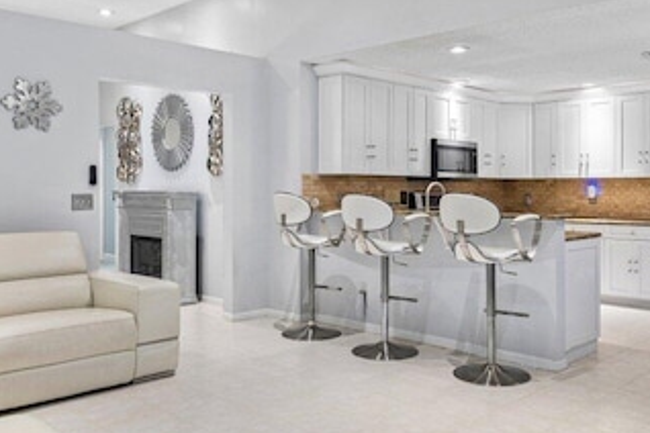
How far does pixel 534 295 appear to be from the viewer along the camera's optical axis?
4.49 m

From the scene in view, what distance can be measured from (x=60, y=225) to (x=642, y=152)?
5757mm

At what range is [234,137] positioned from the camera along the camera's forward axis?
19.9 feet

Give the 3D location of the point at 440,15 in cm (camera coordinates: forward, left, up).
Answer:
(491, -88, 152)

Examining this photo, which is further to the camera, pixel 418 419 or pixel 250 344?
pixel 250 344

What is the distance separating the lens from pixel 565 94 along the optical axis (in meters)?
7.51

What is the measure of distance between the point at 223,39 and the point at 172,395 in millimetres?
3953

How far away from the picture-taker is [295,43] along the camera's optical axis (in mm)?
6000

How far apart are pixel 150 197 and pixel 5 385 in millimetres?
3707

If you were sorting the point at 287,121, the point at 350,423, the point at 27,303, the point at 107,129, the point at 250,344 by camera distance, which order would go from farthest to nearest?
1. the point at 107,129
2. the point at 287,121
3. the point at 250,344
4. the point at 27,303
5. the point at 350,423

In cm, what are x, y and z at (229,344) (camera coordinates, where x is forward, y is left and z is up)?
(518, 73, -100)

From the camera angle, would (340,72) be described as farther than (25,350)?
Yes

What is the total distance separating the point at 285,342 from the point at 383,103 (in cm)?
250

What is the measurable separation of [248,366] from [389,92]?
3.10 m

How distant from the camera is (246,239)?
6.11 metres

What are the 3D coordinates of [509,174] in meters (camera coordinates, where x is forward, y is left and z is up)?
(7.87, -2.25, 0.51)

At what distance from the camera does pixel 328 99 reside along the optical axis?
599cm

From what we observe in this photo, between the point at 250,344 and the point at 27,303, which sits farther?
the point at 250,344

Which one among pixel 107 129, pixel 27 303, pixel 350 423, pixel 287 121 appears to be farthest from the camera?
pixel 107 129

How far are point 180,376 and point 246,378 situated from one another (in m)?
0.43

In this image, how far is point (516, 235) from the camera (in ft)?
13.6

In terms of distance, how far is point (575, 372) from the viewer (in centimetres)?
433

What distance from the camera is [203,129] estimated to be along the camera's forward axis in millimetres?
6755
